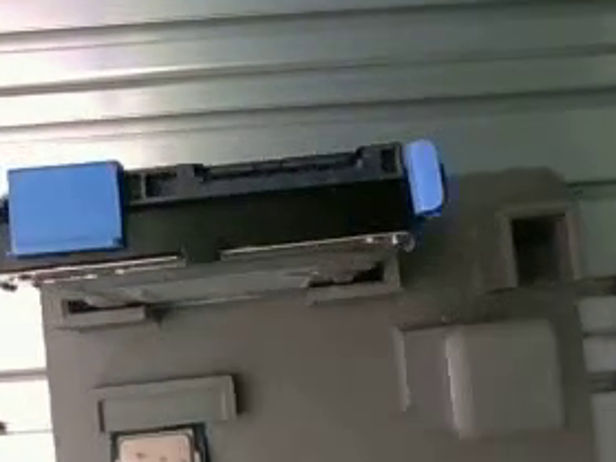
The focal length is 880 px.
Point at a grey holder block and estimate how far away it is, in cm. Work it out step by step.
Location: (173, 403)
Opposite edges: (99, 411), (235, 397)
Size in pixels = √((235 − 99)² + (411 − 397)²) = 137 px
Real size ≈ 5.4 cm
Distance from the camera = focal length × real size ÷ size in pixels = 880 × 5.4 ÷ 137 = 34.7 cm
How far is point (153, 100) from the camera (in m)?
0.36
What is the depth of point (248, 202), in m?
0.21
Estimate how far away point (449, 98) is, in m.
0.37
